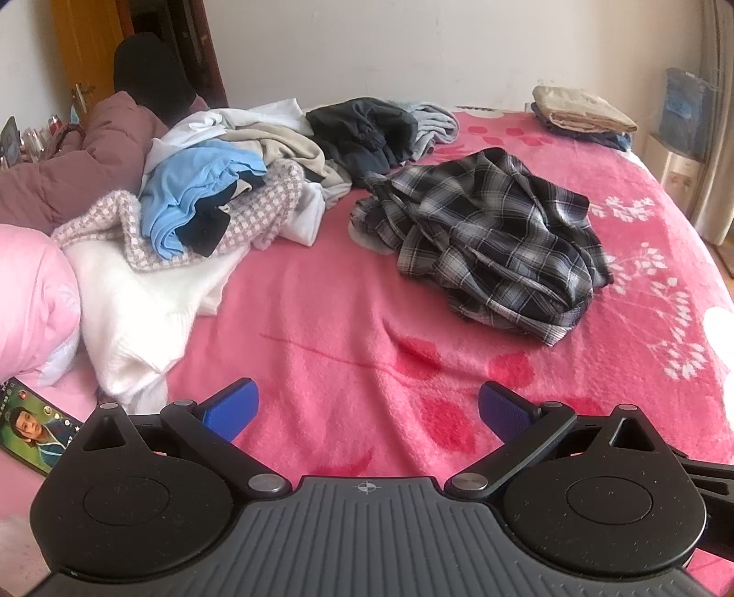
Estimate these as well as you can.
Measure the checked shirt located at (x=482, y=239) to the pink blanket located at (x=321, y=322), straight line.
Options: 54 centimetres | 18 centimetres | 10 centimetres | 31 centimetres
18 centimetres
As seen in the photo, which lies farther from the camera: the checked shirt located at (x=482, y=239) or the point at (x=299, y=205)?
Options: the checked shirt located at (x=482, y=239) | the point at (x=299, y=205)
the point at (x=299, y=205)
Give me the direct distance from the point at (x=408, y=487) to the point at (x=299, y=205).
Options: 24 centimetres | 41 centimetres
41 centimetres
